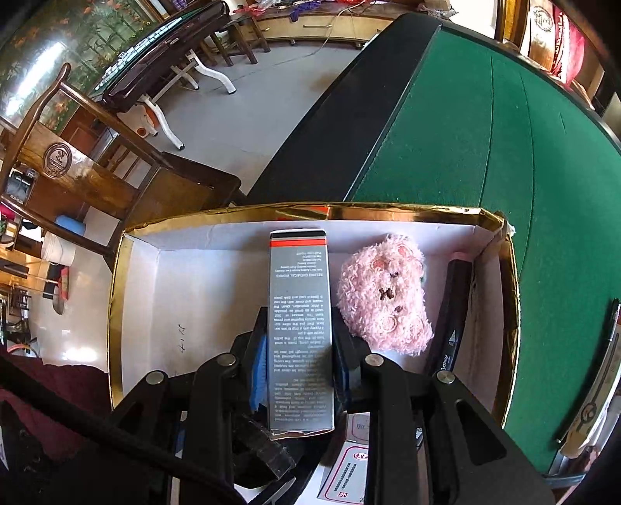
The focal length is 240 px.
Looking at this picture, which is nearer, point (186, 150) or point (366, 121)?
point (366, 121)

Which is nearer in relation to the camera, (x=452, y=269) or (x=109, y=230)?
(x=452, y=269)

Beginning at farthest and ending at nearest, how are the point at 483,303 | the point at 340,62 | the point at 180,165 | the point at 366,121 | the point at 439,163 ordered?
the point at 340,62 > the point at 180,165 > the point at 366,121 > the point at 439,163 > the point at 483,303

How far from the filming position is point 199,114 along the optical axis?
1360 millimetres

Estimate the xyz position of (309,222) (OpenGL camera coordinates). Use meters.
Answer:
(0.004, 0.016, -0.106)

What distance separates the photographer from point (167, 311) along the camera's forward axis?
0.153 metres

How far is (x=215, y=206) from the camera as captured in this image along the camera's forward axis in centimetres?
51.6

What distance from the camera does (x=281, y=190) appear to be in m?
0.165

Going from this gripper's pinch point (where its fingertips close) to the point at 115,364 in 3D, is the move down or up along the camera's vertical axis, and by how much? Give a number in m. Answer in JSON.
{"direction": "down", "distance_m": 0.037}

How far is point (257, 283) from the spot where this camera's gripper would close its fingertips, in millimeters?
35

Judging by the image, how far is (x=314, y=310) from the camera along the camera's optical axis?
0.096 meters

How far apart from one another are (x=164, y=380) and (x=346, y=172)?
15.6 cm

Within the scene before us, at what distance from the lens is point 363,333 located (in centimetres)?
9.7

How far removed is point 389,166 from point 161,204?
631 millimetres

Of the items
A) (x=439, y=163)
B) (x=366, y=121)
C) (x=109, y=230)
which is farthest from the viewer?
(x=109, y=230)

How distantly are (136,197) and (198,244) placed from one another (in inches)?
26.80

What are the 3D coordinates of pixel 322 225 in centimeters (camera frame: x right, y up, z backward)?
(1.0, 1.4, -10.7)

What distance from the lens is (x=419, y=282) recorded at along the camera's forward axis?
10.0 centimetres

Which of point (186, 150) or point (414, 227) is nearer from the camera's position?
point (414, 227)

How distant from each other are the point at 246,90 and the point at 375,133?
5.189ft

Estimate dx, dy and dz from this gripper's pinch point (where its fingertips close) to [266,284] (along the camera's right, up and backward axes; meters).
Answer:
(-0.021, 0.021, -0.010)

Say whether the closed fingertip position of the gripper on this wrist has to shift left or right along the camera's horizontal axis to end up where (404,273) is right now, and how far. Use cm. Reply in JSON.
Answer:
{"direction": "right", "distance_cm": 4.6}

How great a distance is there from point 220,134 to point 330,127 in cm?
132.1

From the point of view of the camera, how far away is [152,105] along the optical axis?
1002 mm

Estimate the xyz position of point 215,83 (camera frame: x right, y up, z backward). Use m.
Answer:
(-0.663, 1.372, -1.437)

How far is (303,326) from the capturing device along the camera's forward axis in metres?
0.093

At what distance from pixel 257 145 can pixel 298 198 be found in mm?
1115
